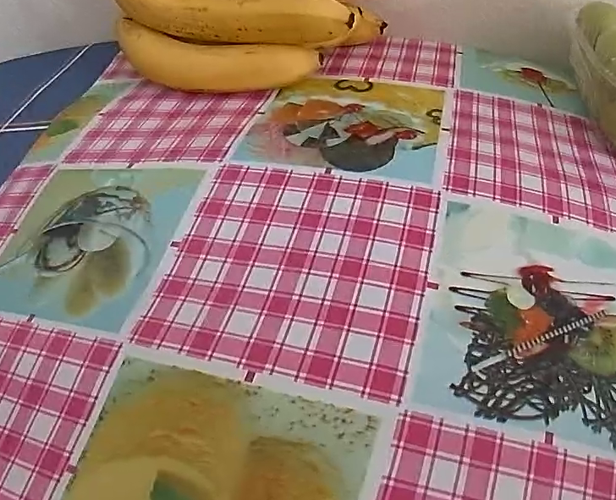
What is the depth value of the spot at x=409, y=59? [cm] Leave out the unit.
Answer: 38.7
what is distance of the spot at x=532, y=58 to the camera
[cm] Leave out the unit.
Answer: 39.0
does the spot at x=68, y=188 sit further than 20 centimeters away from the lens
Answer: Yes
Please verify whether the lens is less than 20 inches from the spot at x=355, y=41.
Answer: Yes
